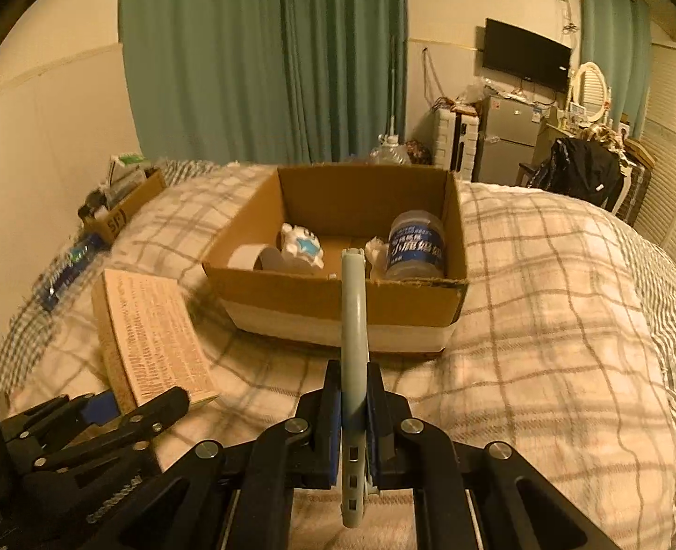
<question>Is the distance from the camera to the blue-labelled jar near (416, 252) greater than the distance to the spot at pixel (234, 410)?
(A) Yes (B) No</question>
<answer>A</answer>
<question>Does the camera see the spot at pixel (183, 260) at a greater distance than the checked cover near (540, 308)?
(A) Yes (B) No</question>
<answer>A</answer>
<question>How far is the grey-green plastic hook near (354, 318) from where the picture was taken?
(A) 20.1 centimetres (B) 10.7 centimetres (C) 37.8 centimetres</question>
<answer>B</answer>
<question>What's the camera depth reading for the spot at pixel (196, 248)?
(A) 12.4 centimetres (B) 24.5 centimetres (C) 34.5 centimetres (D) 17.4 centimetres</question>
<answer>C</answer>
<question>Measure the blue-labelled jar near (416, 252) to the tape roll near (255, 257), straight line.
(A) 9.1 centimetres (B) 25.0 centimetres (C) 15.1 centimetres</question>
<answer>C</answer>
<question>Of the two, the spot at pixel (533, 233) and the tape roll near (255, 257), which one is farther back?
(A) the spot at pixel (533, 233) (B) the tape roll near (255, 257)</question>
<answer>A</answer>
<question>Using depth, how far is the checked cover near (540, 308) from the grey-green plastic hook near (354, 318)?
(A) 32.1 centimetres (B) 22.7 centimetres (C) 16.0 centimetres</question>
<answer>B</answer>
